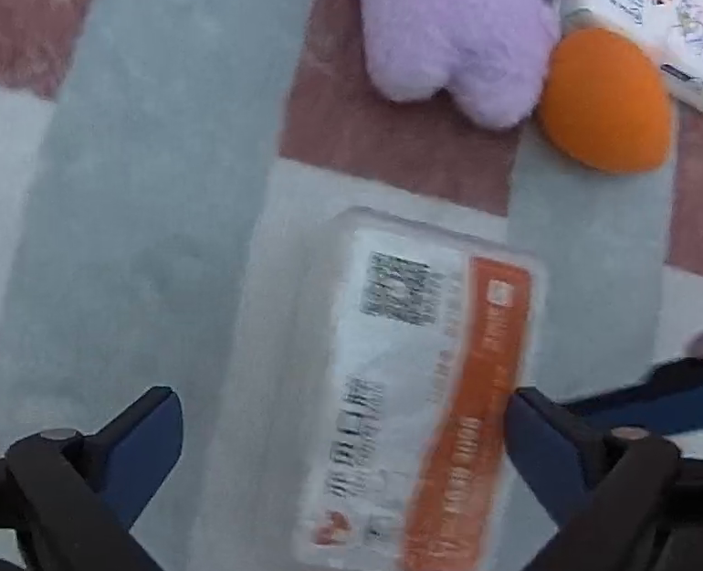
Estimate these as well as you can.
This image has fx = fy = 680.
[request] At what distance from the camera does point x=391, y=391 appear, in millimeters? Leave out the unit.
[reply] 154
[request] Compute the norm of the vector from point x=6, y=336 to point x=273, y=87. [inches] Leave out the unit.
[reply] 3.9
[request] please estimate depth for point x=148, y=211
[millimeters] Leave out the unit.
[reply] 174
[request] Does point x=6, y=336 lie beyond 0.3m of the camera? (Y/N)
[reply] N
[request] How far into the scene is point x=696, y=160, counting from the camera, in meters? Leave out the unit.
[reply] 0.222
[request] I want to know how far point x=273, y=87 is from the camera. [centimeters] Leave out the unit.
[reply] 18.5
